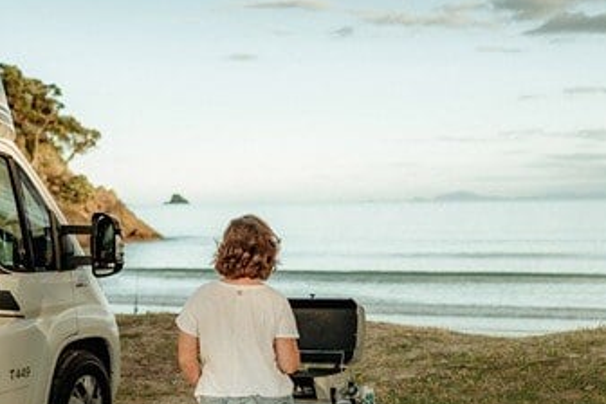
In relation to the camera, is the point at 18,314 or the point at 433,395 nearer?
the point at 18,314

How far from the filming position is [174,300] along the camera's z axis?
3398 cm

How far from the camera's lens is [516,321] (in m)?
30.6

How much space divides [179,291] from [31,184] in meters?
29.6

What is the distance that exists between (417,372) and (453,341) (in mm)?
2371

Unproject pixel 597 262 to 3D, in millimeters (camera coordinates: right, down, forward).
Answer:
(12337, 2565, 50353)

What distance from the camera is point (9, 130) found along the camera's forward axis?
7.93 meters

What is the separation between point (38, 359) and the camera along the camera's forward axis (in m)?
7.95

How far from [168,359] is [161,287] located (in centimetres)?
2543

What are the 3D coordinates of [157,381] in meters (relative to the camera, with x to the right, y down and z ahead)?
(-1.52, 1.88, 12.33)

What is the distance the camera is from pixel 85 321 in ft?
27.9

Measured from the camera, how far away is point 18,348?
771cm

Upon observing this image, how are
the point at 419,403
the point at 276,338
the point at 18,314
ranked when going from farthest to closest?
the point at 419,403 → the point at 18,314 → the point at 276,338

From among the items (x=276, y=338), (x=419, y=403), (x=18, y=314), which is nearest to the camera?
(x=276, y=338)

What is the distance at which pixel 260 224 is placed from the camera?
579cm

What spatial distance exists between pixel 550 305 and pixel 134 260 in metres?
25.3

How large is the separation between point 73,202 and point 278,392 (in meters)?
47.0

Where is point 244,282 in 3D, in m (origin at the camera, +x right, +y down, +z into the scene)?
(-0.29, 0.39, 5.79)

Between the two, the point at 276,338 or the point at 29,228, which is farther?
the point at 29,228

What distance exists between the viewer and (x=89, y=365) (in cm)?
861

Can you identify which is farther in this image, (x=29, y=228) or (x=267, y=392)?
(x=29, y=228)

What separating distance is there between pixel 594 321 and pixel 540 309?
2659mm

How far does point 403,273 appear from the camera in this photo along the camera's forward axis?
148 feet
